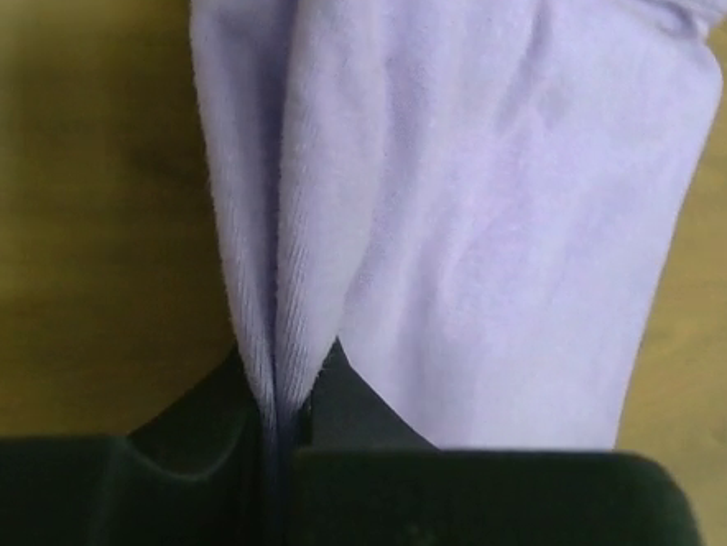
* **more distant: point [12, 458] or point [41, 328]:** Point [41, 328]
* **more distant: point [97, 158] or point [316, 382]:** Point [97, 158]
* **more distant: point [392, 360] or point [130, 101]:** Point [392, 360]
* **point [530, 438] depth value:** 226 millimeters
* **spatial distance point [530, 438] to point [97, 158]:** 166 millimeters
